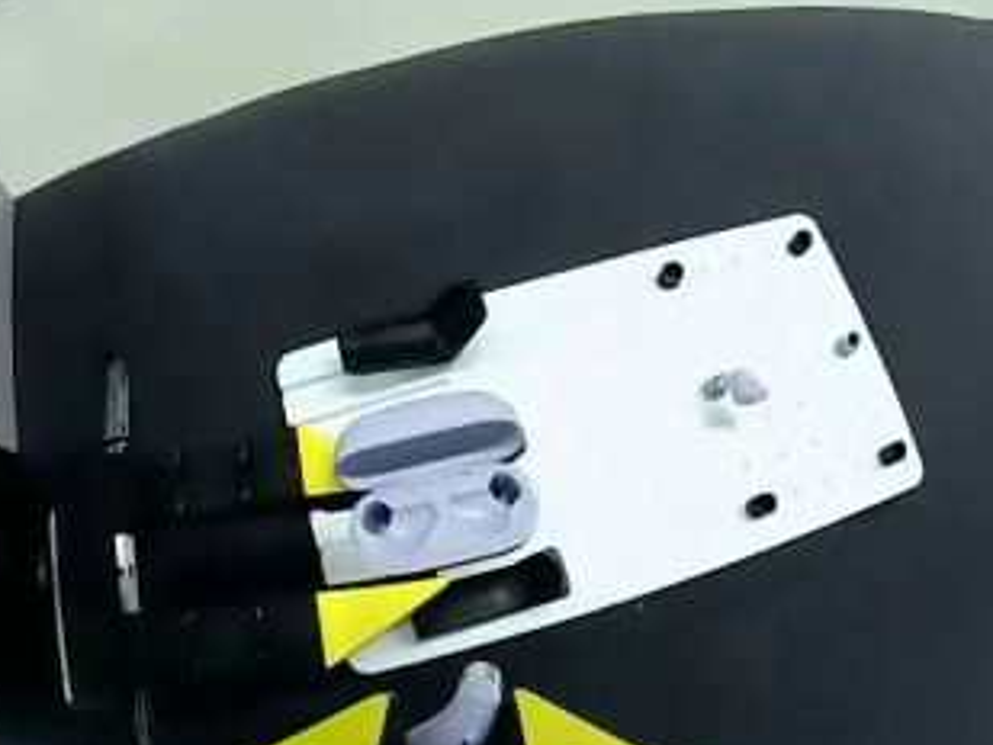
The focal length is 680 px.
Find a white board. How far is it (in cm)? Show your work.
Position in the image: (647, 470)
Endpoints: (553, 278), (647, 592)
Apparent size = √((647 − 553)² + (592 − 278)²) = 328 px
Real size ≈ 15.6 cm
Depth = focal length × real size ÷ apparent size = 680 × 15.6 ÷ 328 = 32.3 cm
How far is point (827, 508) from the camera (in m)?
0.29
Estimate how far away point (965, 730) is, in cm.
26.8
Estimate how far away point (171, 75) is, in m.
1.35
